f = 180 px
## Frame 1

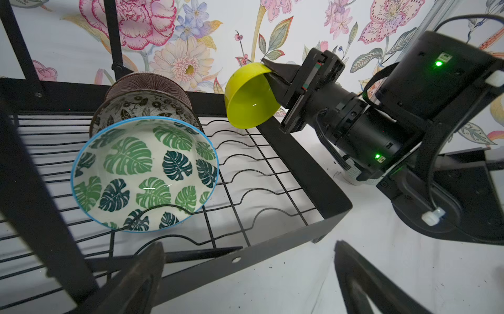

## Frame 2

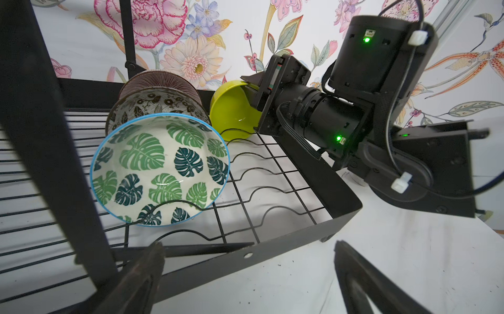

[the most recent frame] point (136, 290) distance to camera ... 0.073 m
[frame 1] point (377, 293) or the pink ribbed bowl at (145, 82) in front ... point (377, 293)
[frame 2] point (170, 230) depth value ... 0.198 m
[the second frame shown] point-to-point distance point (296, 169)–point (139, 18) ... 0.408 m
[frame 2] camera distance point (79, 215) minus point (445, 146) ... -0.055 m
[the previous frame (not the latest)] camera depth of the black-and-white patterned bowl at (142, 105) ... 0.229 m
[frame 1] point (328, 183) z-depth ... 0.244 m
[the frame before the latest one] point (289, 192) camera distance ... 0.275 m
